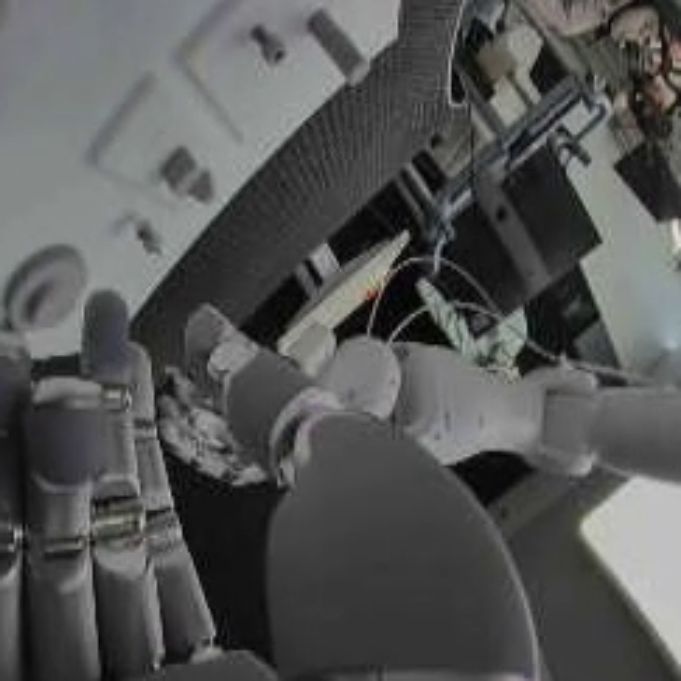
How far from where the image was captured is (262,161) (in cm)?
32.6

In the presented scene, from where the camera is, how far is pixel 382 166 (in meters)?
0.600

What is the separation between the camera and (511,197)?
4.018 feet

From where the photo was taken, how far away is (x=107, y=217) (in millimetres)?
214

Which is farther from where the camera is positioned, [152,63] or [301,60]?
[301,60]

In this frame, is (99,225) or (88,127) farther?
(99,225)

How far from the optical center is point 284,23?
20.2cm

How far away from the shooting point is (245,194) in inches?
13.82

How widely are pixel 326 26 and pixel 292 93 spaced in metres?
0.068

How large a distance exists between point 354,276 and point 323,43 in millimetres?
1169

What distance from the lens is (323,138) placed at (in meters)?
0.385

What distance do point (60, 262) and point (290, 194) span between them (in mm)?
285

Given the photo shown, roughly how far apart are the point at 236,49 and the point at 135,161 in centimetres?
8.0

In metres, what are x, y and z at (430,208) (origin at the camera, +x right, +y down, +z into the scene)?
(0.288, -0.330, 1.188)

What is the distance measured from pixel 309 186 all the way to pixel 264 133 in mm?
167

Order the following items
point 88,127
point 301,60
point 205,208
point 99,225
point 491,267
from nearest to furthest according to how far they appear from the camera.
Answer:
point 88,127
point 99,225
point 301,60
point 205,208
point 491,267

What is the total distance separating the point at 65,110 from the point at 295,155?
0.834 feet

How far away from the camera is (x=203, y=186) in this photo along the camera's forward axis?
25.1 centimetres

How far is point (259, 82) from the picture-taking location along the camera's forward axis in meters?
0.234

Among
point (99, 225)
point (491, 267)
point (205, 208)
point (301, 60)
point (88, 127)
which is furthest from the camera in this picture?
point (491, 267)

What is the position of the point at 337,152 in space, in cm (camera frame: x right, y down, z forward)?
(0.4, -17.7, 43.8)

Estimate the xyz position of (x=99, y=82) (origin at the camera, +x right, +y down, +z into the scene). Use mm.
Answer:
(-103, -105, 141)
